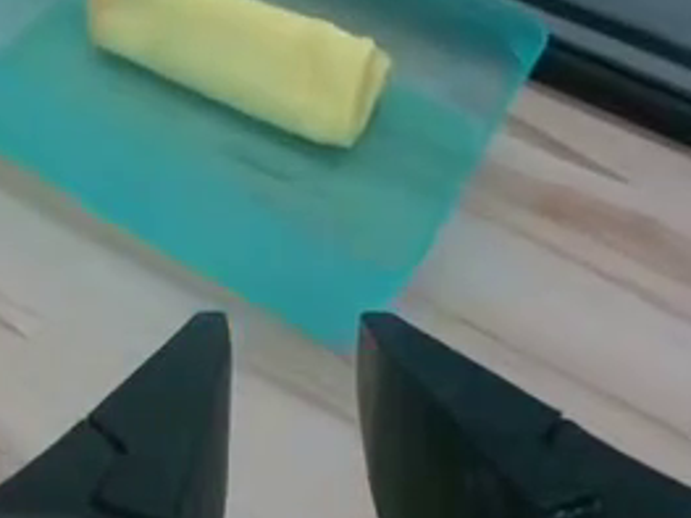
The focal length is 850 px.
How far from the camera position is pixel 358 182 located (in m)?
0.422

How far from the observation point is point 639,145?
1.584 feet

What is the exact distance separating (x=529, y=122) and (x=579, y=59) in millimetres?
51

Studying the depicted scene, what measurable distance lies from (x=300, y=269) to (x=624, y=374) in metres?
0.152

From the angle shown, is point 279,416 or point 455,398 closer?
point 455,398

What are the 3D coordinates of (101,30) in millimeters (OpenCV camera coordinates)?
(-125, -117, 417)

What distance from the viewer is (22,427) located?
31.1 centimetres

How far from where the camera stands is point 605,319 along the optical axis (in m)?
0.408

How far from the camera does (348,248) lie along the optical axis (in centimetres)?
39.6

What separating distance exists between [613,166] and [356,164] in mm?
139

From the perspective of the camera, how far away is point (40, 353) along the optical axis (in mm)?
330

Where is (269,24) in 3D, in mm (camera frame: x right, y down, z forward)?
(-37, -114, 408)

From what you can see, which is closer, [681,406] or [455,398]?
[455,398]

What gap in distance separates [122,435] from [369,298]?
0.881 ft

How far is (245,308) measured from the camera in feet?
1.197

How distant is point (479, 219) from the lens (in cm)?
42.6

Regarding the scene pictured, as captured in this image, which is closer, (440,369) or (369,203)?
(440,369)

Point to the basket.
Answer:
(153, 151)
